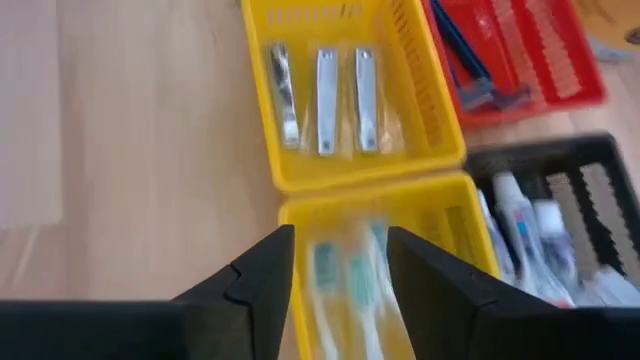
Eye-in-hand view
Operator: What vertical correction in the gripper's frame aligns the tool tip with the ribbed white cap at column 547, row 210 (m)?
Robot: Down: 0.042 m
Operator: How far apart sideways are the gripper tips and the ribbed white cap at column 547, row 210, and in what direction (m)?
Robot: Right: 0.149 m
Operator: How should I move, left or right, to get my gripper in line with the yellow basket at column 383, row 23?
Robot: Right
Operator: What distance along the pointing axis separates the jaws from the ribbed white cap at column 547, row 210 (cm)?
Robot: 10.8 cm
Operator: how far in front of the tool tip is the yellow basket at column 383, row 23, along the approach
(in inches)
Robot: 7.0 in
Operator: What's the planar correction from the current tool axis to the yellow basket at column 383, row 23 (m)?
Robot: Right: 0.039 m / up: 0.082 m
